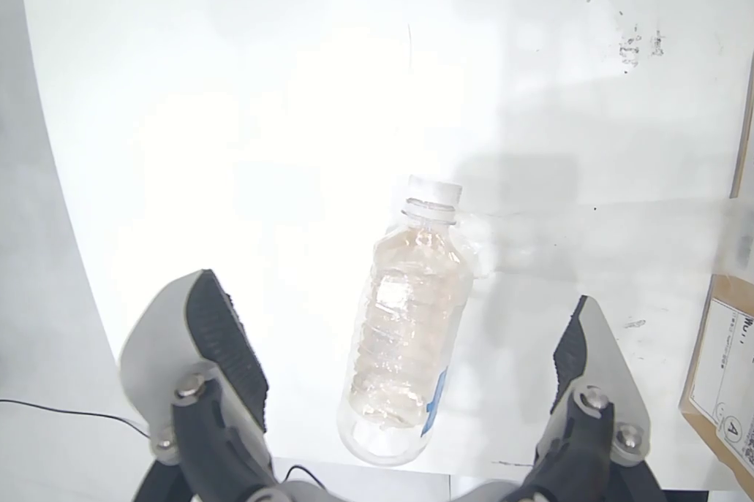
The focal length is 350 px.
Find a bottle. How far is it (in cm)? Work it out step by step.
Pixel: (382, 419)
Edges: (378, 465), (441, 183)
Span in pixels = sqrt((441 - 378)**2 + (465 - 183)**2) = 289 px
True span ~ 18.5 cm
Distance = focal length * true span / span in pixels = 350 * 18.5 / 289 = 22.4 cm
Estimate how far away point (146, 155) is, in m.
0.246
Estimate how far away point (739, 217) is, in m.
0.202
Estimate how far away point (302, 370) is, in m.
0.288
